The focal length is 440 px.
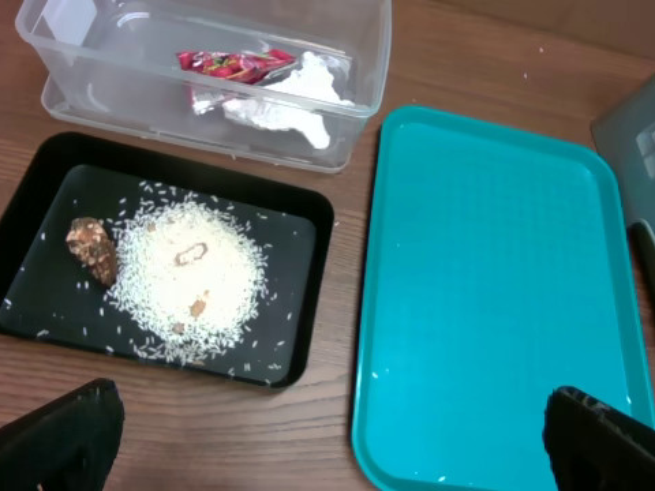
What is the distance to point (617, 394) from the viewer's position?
1.449 feet

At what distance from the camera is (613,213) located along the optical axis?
0.52m

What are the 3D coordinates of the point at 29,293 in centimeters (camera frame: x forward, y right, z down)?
(37.8, -25.3, 4.1)

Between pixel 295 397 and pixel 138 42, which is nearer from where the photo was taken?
pixel 295 397

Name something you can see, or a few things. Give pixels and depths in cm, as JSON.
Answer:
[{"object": "brown scrap", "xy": [92, 246], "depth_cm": 38.1}]

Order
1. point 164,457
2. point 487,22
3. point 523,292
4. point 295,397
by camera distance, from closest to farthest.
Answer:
point 164,457, point 295,397, point 523,292, point 487,22

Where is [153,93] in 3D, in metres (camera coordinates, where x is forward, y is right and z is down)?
(0.405, -0.158, -0.139)

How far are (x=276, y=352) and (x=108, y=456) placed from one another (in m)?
0.31

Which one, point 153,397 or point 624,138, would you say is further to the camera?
point 624,138

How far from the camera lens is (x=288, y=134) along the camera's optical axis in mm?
441

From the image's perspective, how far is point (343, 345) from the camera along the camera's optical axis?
1.357 ft

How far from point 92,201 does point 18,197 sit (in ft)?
0.19

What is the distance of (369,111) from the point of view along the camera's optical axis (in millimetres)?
391

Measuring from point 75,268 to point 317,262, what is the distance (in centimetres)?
21.5

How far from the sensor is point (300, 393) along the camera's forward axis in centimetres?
39.0

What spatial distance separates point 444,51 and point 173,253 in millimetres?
444

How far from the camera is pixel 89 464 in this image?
0.08 meters

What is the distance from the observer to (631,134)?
533 mm
